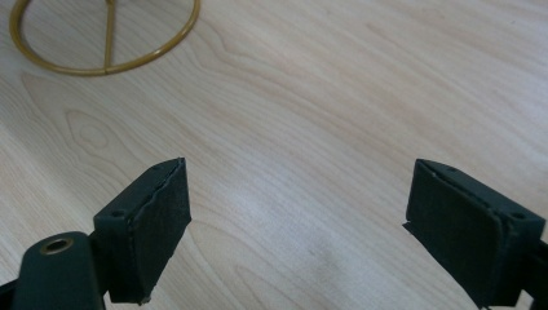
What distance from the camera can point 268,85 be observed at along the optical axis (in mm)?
218

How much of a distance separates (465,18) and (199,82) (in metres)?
0.25

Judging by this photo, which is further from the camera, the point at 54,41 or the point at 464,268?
the point at 54,41

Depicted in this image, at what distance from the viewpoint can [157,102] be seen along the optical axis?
208 millimetres

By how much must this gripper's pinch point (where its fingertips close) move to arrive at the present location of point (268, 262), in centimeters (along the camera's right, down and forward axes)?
(-1.2, 5.6, 5.0)

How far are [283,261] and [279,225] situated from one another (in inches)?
0.83

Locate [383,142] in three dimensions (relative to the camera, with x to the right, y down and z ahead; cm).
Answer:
(7.8, -0.8, 19.9)

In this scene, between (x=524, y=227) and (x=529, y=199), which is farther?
(x=529, y=199)

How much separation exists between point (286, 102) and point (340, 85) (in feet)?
0.15

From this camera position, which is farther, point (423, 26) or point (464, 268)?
point (423, 26)

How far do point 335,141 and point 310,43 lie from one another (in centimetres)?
9.6

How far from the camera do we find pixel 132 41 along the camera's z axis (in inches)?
9.24

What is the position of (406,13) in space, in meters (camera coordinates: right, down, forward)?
(0.124, -0.132, 0.260)

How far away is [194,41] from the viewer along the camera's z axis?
0.24 metres

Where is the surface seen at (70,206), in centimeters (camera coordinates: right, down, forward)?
(-12.6, 3.2, 17.3)

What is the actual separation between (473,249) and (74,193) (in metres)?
0.21

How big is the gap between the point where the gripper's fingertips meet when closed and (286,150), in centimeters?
8.2

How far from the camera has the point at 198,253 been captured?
16.3cm

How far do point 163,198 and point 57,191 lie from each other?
14.6 cm

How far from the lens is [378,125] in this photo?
0.672 feet

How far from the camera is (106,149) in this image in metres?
0.19

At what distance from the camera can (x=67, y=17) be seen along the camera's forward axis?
0.807 feet

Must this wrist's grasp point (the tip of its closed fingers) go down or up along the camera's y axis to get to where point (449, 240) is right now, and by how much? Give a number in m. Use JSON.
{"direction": "down", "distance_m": 0.018}

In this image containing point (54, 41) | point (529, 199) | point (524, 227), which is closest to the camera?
point (524, 227)

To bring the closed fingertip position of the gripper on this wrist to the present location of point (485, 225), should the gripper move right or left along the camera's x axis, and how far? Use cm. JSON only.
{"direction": "right", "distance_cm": 4.1}

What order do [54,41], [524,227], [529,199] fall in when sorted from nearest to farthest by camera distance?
[524,227] < [529,199] < [54,41]

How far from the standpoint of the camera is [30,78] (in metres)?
0.21
